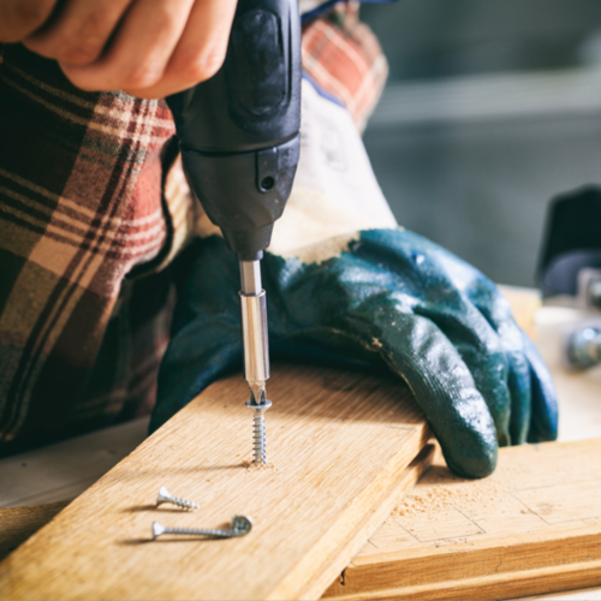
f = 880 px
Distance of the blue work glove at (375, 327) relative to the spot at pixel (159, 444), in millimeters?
106
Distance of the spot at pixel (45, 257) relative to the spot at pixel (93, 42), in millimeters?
147
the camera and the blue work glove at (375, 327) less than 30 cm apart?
No
